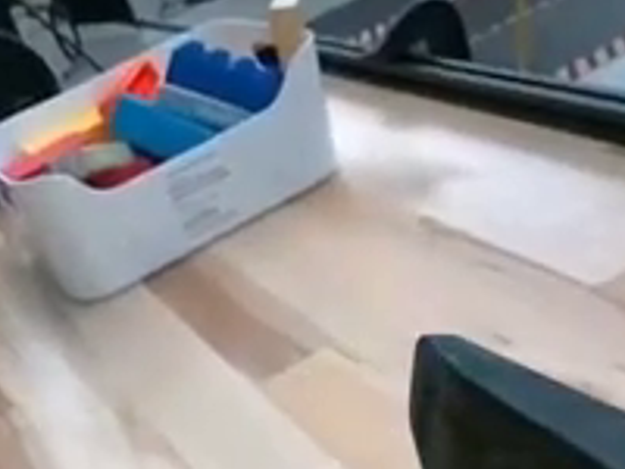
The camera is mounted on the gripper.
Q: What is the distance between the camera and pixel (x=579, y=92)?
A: Close to 57.2 centimetres.
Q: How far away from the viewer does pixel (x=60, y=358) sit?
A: About 50.5 centimetres.
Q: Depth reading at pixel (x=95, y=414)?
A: It's about 45.2 centimetres away.
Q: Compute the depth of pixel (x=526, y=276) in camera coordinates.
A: Looks like 46.0 centimetres.
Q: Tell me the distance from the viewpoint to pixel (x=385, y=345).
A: 44.1 centimetres or so.
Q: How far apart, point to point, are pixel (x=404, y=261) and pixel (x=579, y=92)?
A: Estimated: 14.9 centimetres.
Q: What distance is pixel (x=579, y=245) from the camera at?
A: About 47.1 centimetres.
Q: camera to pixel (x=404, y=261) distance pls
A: 50.0 centimetres.
